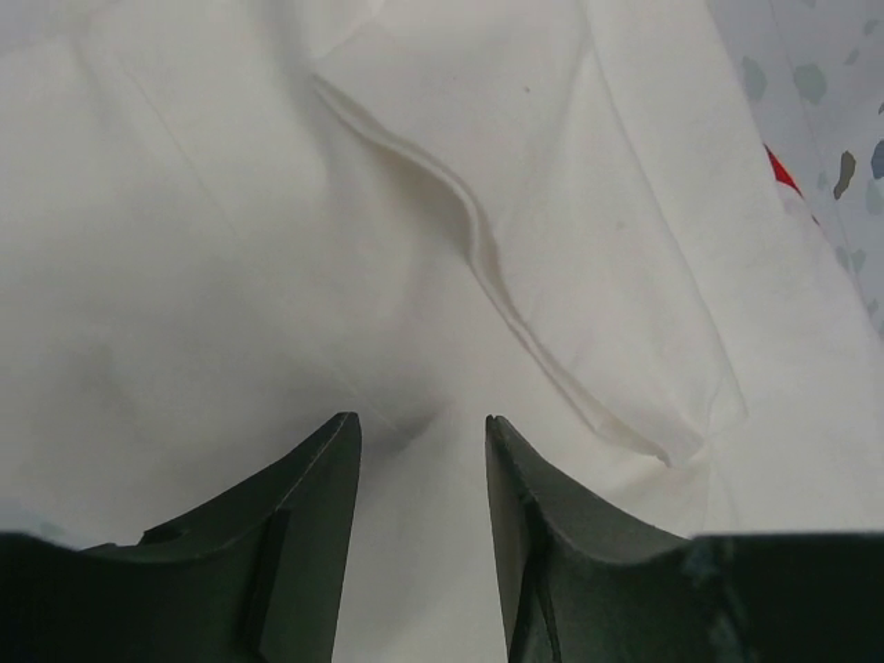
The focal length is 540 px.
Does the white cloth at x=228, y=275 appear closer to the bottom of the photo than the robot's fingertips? No.
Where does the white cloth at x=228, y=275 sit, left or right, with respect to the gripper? Confirmed: left.
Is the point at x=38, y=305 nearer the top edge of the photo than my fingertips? Yes.
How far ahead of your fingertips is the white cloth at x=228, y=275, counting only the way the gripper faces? I'd say 3.2 cm.
